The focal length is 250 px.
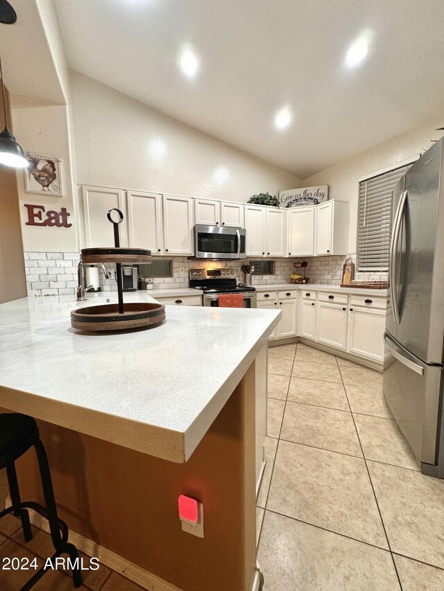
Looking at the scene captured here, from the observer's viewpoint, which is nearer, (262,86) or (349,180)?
(262,86)

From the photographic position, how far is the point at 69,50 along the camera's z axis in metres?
2.66

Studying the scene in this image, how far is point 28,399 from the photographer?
0.44m

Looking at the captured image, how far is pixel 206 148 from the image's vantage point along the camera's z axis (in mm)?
3832

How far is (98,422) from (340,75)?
3.23 m

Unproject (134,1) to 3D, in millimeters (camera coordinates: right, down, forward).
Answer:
(-687, -2303, 1974)

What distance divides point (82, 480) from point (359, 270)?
12.7 feet

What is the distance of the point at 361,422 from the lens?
196cm

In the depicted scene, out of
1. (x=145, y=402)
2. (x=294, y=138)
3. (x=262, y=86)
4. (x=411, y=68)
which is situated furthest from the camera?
(x=294, y=138)

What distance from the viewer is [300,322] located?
3.96 meters

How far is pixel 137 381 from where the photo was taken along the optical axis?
1.58 feet

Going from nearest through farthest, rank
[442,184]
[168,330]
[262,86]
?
1. [168,330]
2. [442,184]
3. [262,86]

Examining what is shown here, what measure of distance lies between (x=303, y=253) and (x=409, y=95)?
7.07 ft

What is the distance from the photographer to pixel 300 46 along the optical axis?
2115 millimetres

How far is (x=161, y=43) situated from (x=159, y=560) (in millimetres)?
3611

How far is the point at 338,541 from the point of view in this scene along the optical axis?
112cm

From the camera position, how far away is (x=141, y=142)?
340 centimetres

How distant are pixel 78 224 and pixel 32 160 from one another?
0.69 metres

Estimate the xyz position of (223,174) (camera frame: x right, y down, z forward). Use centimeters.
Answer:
(3, -193, 400)

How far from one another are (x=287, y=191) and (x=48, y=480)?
15.4 feet

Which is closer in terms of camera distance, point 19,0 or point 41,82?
point 19,0

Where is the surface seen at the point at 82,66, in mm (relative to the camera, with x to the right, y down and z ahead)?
(-1591, -2606, 2869)

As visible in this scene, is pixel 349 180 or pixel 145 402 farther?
pixel 349 180
